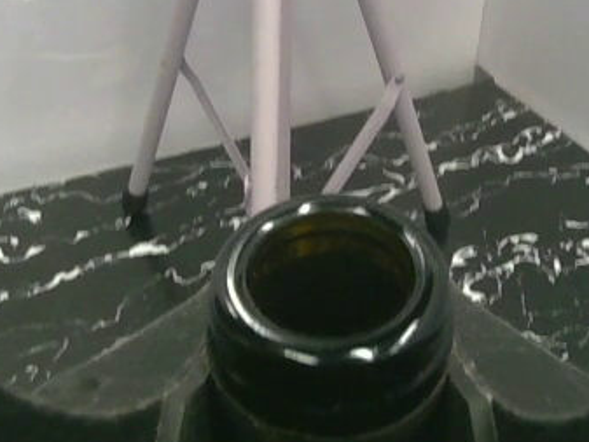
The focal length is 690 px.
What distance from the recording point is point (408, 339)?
0.080 metres

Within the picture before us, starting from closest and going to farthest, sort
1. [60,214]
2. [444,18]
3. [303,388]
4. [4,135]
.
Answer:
[303,388]
[60,214]
[4,135]
[444,18]

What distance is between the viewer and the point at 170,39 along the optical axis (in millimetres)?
409

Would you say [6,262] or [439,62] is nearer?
[6,262]

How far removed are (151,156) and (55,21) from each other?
0.500 ft

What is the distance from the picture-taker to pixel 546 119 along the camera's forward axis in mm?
660

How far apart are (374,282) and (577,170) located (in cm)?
55.3

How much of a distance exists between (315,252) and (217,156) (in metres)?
0.516

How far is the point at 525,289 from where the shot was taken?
0.482 m

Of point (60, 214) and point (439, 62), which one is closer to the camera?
point (60, 214)

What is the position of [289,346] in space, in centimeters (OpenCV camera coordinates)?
(0.0, 1.4, 7.7)

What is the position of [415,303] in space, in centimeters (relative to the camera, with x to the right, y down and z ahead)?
(1.6, 1.1, 8.9)

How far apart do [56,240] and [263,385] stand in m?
0.473

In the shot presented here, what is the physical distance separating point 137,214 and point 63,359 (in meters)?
0.140

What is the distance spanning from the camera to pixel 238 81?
64.6cm

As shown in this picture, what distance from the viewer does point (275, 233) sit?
0.095 meters

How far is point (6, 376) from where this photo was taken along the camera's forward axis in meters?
0.426

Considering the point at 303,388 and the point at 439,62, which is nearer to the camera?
the point at 303,388

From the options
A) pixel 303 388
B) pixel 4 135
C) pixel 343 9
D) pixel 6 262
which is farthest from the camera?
pixel 343 9

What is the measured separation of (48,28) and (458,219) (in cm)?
36.1

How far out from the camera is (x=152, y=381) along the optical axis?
77 mm

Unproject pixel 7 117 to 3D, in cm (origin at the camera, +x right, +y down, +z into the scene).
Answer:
(-23.8, -8.6, 58.0)

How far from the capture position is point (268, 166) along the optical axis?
0.323 metres
